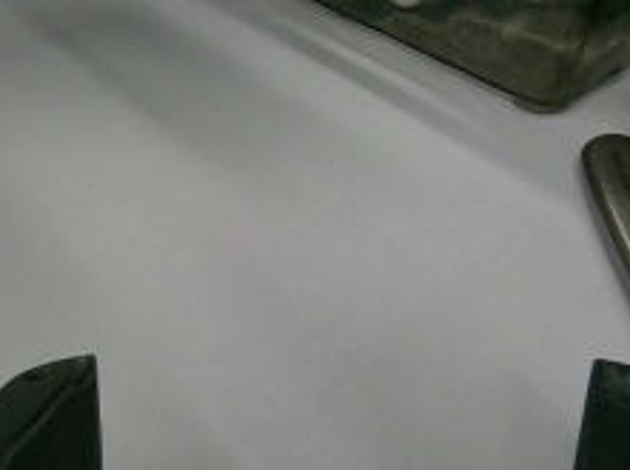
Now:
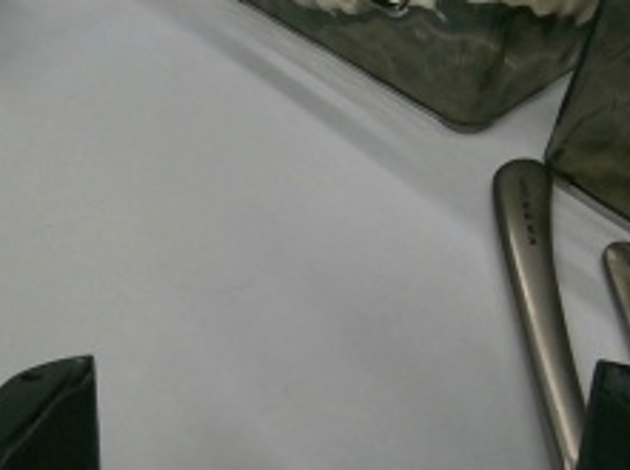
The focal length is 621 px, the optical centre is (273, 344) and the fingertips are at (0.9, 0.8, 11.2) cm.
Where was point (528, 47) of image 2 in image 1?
[610, 27]
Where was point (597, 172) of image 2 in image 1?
out of view
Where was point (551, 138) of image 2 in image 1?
out of view
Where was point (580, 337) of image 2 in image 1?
out of view
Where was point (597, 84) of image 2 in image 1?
out of view
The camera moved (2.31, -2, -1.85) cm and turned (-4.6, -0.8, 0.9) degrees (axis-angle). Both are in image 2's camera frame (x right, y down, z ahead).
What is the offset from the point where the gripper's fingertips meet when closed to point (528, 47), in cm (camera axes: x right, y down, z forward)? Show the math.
Match in image 1: (610, 27)
Lens distortion: small
Corrected for the turn = (610, 27) rotated by (4.6, 0.8, -0.9) degrees = (632, -47)
Parallax in x = 632 − 528 = 104 px
Pixels from centre = 632 − 273 = 359 px
Depth = (focal length × move right − pixels from centre × move ahead) / parallax = (621 × 2.31 − 359 × (-1.85)) / 104 = (1434.51 − (-664.15)) / 104 = 2098.66 / 104 = 20.2 cm
Right of the camera = (x − centre x) × depth / focal length = (528 − 273) × 20.2 / 621 = 8.3 cm
Down from the camera = (y − centre y) × depth / focal length = (47 − 344) × 20.2 / 621 = -9.7 cm
Offset = (right, down, depth) − fingertips = (8.3, -9.7, 20.2) − (0.9, 0.8, 11.2) = (7.4, -10.5, 9.0) cm
Between the fingers? no
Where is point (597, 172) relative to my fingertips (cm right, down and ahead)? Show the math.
Match in image 1: out of view, so can't triangulate
Estimated depth ≈ 18.0 cm
Right of the camera = (x − centre x) × depth / focal length = (597 − 273) × 18.0 / 621 = 9.4 cm
Down from the camera = (y − centre y) × depth / focal length = (172 − 344) × 18.0 / 621 = -5.0 cm
Offset = (right, down, depth) − fingertips = (9.4, -5.0, 18.0) − (0.9, 0.8, 11.2) = (8.5, -5.8, 6.8) cm
Between the fingers? no
